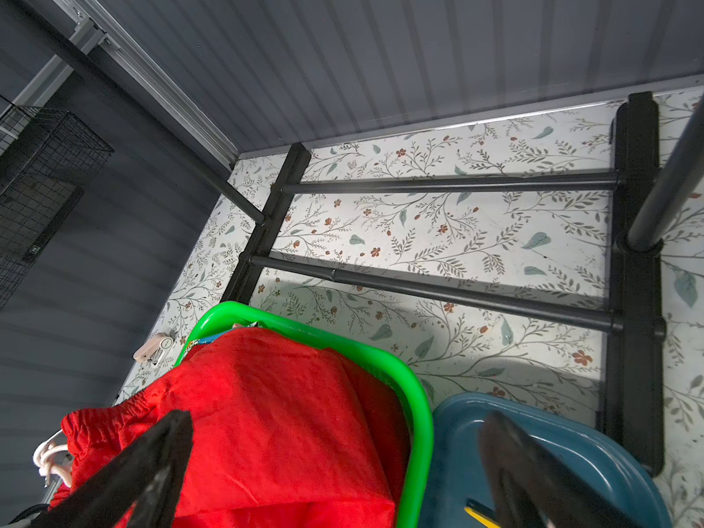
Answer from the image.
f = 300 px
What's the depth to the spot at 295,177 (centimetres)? 63.2
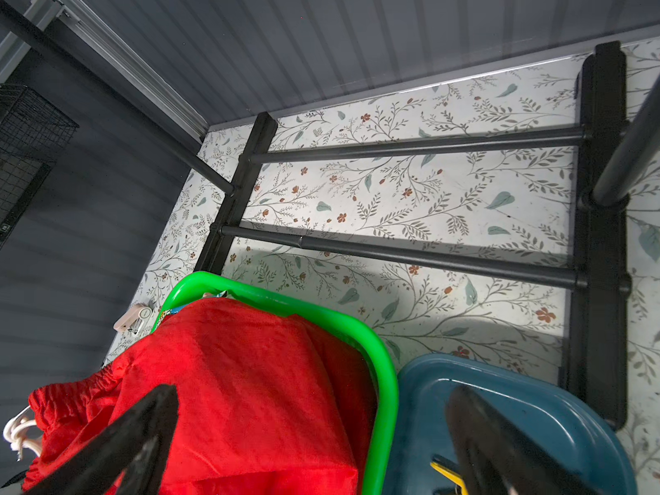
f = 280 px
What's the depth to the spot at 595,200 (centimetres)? 27.8
